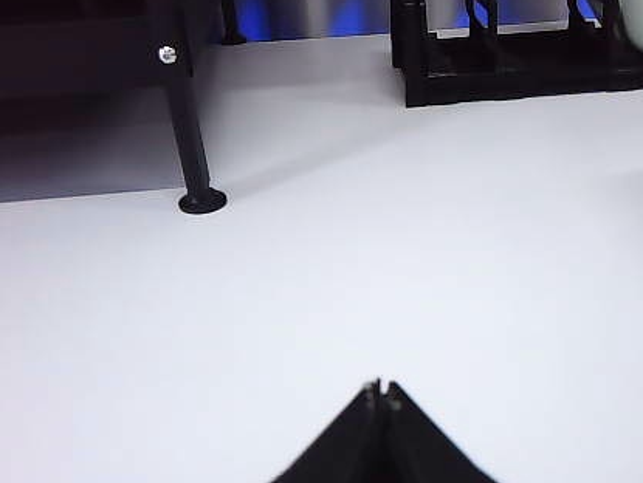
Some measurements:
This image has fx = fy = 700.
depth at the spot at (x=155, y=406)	28.9 cm
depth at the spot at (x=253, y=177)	46.3 cm
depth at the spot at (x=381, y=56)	66.6 cm
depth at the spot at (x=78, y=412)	28.9 cm
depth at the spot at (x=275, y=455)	26.0 cm
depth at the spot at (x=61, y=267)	38.6 cm
